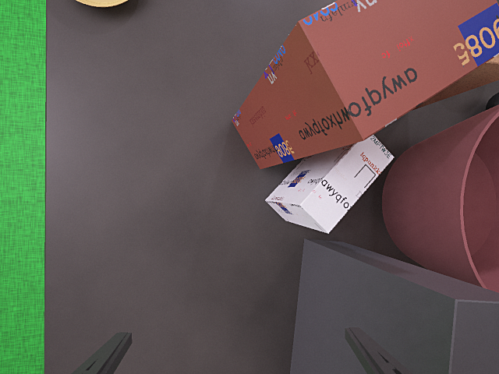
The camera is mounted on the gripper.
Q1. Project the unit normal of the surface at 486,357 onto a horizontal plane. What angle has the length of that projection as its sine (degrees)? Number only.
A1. 0

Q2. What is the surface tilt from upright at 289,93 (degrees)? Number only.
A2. 0

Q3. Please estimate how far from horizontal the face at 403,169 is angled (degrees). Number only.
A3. 79

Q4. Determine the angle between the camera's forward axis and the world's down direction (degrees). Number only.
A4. 11

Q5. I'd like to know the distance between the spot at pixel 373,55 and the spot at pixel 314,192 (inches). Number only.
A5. 5.0

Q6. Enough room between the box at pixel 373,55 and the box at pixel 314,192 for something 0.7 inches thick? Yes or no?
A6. no

